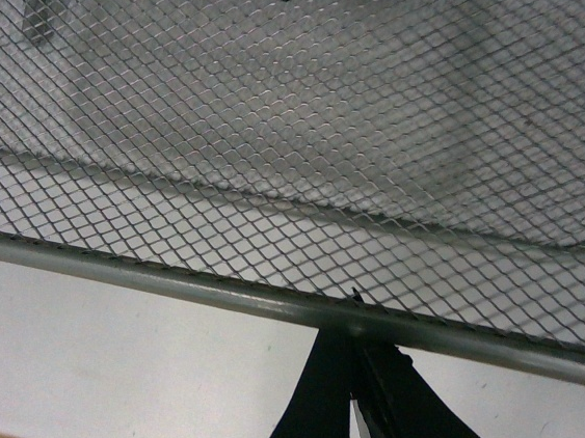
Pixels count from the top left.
Prompt: Quick one: depth of pixel column 366, row 361? A rough figure will do.
Response: About 8 centimeters.

Prompt: Quick one: depth of pixel column 504, row 415? A rough figure will do.
Response: About 17 centimeters.

Prompt: Quick one: depth of pixel column 110, row 264? A rough figure will do.
Response: About 9 centimeters.

Prompt: Quick one: depth of pixel column 49, row 308? A rough figure will do.
Response: About 20 centimeters.

